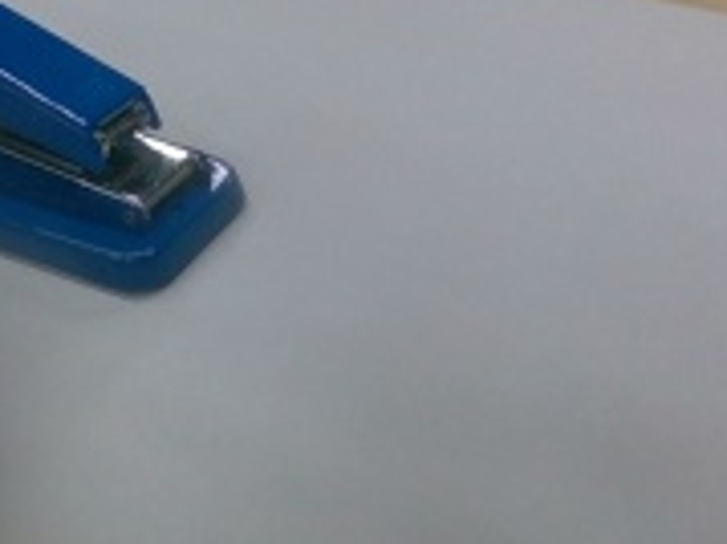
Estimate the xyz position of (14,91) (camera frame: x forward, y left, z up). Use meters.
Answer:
(0.207, 0.085, 0.044)

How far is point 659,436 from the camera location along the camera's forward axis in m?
0.183

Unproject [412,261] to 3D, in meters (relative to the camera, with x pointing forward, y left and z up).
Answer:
(0.222, -0.012, 0.003)

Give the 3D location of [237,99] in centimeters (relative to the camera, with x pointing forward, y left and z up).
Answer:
(28.0, 4.1, 5.5)

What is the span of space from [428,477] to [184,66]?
18.0 centimetres

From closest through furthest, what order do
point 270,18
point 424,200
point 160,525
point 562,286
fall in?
point 160,525 → point 562,286 → point 424,200 → point 270,18

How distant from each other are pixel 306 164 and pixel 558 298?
0.083 meters

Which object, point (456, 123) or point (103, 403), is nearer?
point (103, 403)

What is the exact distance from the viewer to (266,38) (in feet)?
1.023

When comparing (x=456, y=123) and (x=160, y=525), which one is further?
(x=456, y=123)

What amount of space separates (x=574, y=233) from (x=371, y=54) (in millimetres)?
110

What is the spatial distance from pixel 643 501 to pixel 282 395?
74 millimetres

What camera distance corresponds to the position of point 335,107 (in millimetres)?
277

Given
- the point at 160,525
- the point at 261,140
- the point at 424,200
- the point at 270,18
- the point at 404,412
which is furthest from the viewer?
the point at 270,18

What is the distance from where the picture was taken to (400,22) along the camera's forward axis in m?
0.322

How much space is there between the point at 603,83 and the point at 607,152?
4.1 centimetres

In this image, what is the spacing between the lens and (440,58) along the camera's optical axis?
30.1 cm

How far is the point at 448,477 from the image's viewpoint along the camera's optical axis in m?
0.174

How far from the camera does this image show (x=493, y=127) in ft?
0.880

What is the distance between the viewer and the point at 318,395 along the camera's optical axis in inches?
7.46

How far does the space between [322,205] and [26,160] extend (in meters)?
0.078

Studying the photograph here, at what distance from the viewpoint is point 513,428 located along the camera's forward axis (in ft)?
0.603

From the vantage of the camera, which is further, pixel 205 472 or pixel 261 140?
pixel 261 140
